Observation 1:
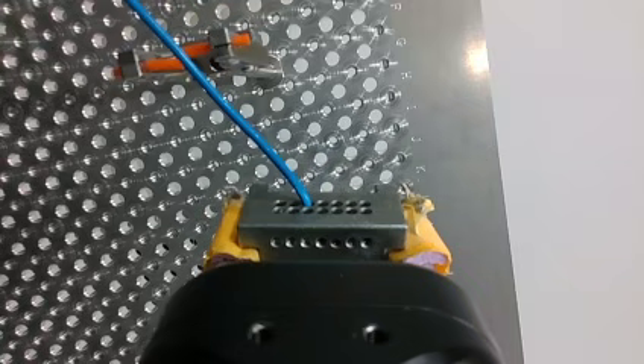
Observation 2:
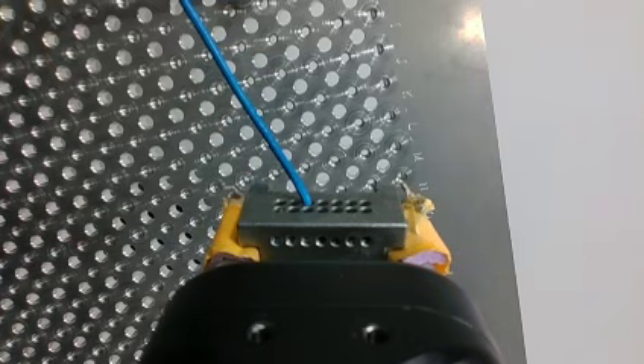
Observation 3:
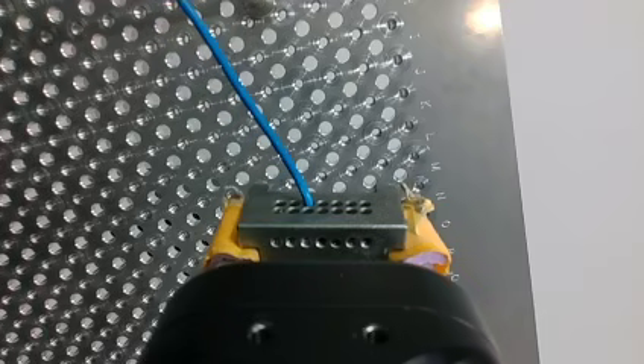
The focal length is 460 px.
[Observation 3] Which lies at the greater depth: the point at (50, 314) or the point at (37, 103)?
point at (50, 314)
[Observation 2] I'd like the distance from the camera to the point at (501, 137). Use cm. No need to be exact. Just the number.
32
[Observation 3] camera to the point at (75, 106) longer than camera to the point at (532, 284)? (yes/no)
no
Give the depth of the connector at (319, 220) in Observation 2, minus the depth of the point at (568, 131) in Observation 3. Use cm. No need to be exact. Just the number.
-20
